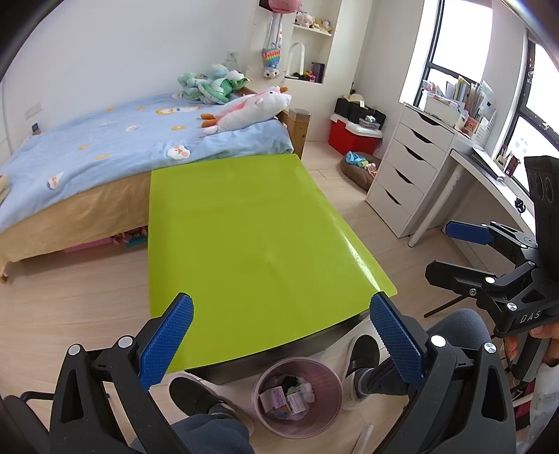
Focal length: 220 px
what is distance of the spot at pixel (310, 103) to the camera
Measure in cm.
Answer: approximately 159.3 centimetres
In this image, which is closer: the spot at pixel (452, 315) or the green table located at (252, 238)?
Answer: the spot at pixel (452, 315)
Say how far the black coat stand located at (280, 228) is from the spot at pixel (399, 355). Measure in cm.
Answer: can't see any black coat stand
